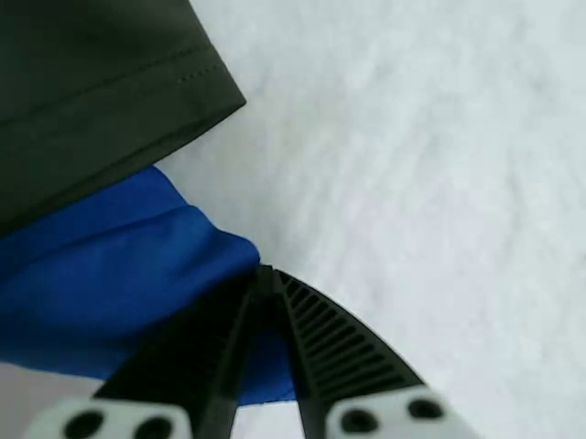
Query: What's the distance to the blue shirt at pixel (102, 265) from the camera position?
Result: approx. 99 mm
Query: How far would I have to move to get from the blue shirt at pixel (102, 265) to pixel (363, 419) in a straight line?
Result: approx. 67 mm
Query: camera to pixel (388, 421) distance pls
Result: approx. 71 mm
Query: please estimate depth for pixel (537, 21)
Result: approx. 116 mm
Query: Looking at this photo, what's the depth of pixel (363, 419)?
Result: approx. 73 mm
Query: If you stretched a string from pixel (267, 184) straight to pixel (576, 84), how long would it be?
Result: approx. 93 mm
